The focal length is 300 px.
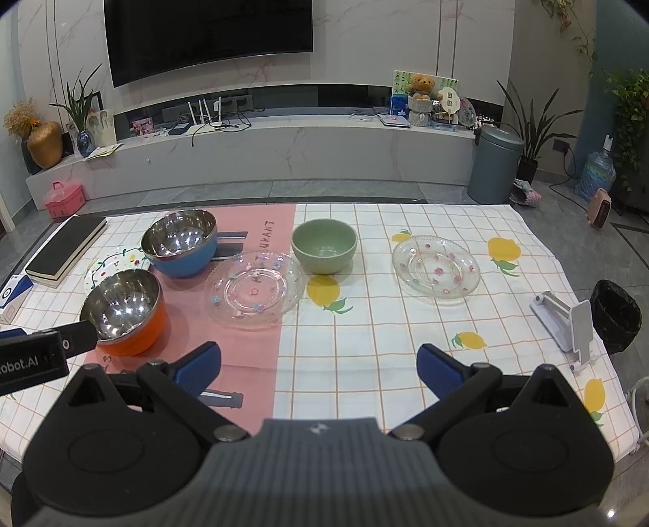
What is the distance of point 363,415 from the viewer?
311 millimetres

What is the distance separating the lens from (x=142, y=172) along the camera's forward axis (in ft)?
5.12

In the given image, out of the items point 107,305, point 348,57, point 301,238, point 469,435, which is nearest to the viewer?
point 469,435

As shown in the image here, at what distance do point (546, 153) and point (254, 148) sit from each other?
2.05 m

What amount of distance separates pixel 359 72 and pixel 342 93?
7.15 inches

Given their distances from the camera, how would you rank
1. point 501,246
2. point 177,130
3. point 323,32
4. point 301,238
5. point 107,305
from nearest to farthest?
point 107,305
point 301,238
point 501,246
point 323,32
point 177,130

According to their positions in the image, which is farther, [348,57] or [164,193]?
[164,193]

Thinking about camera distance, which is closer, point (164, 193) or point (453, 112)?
point (453, 112)

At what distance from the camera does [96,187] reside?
1.59 m

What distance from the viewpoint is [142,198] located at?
1.58 m

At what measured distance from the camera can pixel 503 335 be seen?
379 mm

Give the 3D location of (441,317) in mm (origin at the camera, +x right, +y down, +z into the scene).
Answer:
(175, 64, 410)

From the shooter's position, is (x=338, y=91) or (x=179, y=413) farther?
(x=338, y=91)

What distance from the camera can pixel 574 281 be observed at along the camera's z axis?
1024 mm

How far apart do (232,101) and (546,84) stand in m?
2.04

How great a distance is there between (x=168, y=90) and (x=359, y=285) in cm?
182.0

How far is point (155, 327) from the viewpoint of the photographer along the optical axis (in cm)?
33.7

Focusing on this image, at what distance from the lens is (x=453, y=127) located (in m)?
1.49

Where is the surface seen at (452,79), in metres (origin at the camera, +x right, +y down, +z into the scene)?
(0.784, -1.144, 1.403)

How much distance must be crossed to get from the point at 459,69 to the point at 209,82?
1487mm

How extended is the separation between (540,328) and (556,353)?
0.163 feet

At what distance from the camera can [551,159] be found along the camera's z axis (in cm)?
168.8

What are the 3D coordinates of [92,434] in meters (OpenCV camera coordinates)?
(-0.049, 0.035, 0.044)
